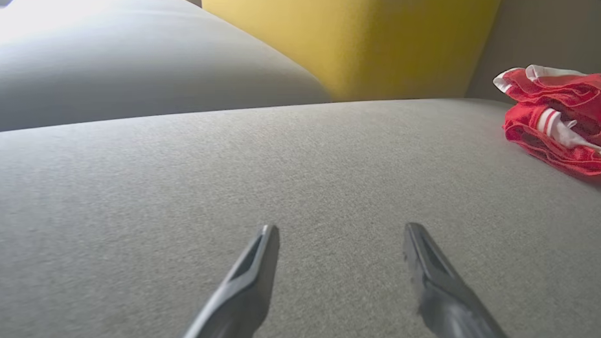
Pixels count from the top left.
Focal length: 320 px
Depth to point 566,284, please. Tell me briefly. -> Roughly 16.0 cm.
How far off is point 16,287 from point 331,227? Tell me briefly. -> That's roughly 14.4 cm.
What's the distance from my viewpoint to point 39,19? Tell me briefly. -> About 63.2 cm.
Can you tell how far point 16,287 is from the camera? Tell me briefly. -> The camera is 13.8 cm from point 16,287.
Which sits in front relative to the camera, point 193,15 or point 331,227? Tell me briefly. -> Point 331,227 sits closer.
